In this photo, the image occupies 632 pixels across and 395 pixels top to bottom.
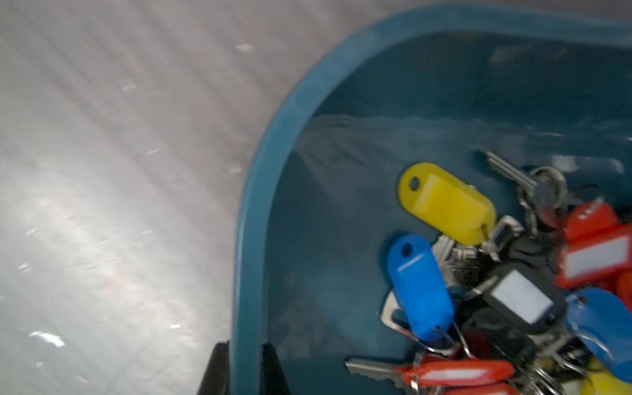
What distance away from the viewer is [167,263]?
15.0cm

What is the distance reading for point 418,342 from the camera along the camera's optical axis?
0.18 m

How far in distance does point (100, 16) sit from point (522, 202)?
0.22 m

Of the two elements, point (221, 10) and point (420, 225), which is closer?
point (221, 10)

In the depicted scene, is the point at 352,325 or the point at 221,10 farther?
the point at 352,325

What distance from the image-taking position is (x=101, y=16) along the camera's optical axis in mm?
122

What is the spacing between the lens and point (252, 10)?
13.7cm

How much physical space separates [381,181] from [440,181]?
26mm

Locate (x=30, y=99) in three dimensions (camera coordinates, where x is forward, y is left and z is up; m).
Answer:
(0.121, 0.133, 0.042)

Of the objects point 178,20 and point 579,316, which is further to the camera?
point 579,316

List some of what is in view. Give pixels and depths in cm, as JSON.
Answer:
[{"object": "storage box", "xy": [254, 213], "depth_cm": 7.0}, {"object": "keys", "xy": [521, 301], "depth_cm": 17.0}]

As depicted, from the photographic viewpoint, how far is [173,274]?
0.496ft

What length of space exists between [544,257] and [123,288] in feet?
0.68

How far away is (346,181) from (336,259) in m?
0.04

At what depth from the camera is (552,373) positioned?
0.19m

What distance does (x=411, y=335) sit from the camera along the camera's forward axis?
17.7 centimetres

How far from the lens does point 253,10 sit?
5.42 inches

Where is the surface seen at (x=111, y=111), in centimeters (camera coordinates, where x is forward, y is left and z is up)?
(13.0, 9.6, 3.8)
